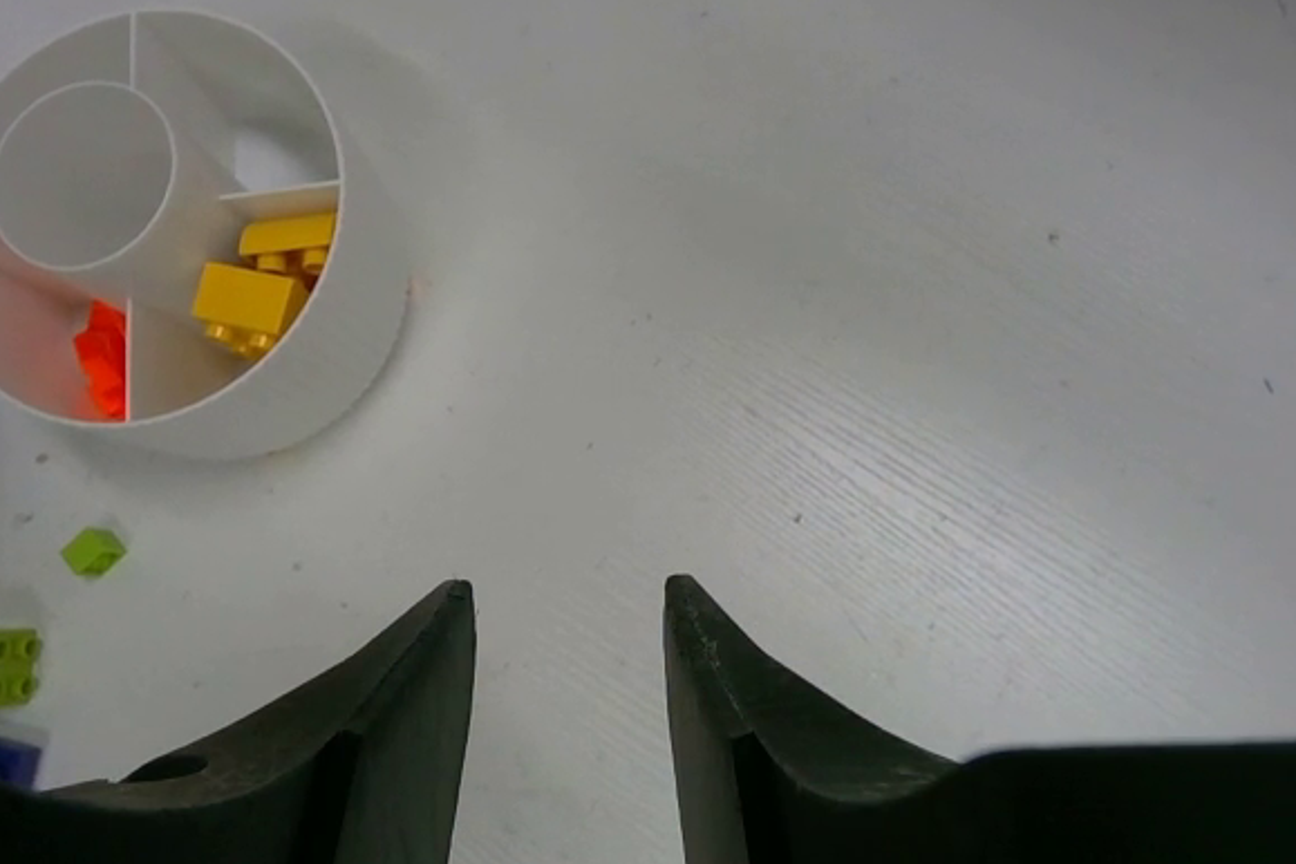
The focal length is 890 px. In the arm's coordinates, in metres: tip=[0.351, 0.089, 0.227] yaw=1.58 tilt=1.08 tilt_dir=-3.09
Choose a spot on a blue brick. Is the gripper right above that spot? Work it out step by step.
Blue brick: at (10, 762)
Where the gripper would land: (632, 633)
Error right in the image ≈ -0.248 m
Error up in the image ≈ -0.048 m
Image right, in the arm's axes = (cos(yaw), sin(yaw)) = (cos(1.58), sin(1.58)) = (-0.009, 1.000)
Image up, in the arm's axes = (-sin(yaw), cos(yaw)) = (-1.000, -0.009)
Move = error right × image right + error up × image up = -0.248 × (-0.009, 1.000) + (-0.048) × (-1.000, -0.009) = (0.050, -0.248) m
Target = tip + move = (0.351, 0.089) + (0.050, -0.248) = (0.401, -0.159) m
Length of the move = √(0.050² + (-0.248)²) = 0.253 m
Lined up (within 0.02 m)? 0.253 ≥ 0.02, so no
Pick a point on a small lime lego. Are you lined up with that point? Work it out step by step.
Small lime lego: at (95, 549)
Where the gripper would land: (632, 633)
Error right in the image ≈ -0.215 m
Error up in the image ≈ 0.035 m
Image right, in the arm's axes = (cos(yaw), sin(yaw)) = (cos(1.58), sin(1.58)) = (-0.009, 1.000)
Image up, in the arm's axes = (-sin(yaw), cos(yaw)) = (-1.000, -0.009)
Move = error right × image right + error up × image up = -0.215 × (-0.009, 1.000) + 0.035 × (-1.000, -0.009) = (-0.033, -0.215) m
Target = tip + move = (0.351, 0.089) + (-0.033, -0.215) = (0.318, -0.126) m
Length of the move = √((-0.033)² + (-0.215)²) = 0.218 m
Lined up (within 0.02 m)? 0.218 ≥ 0.02, so no
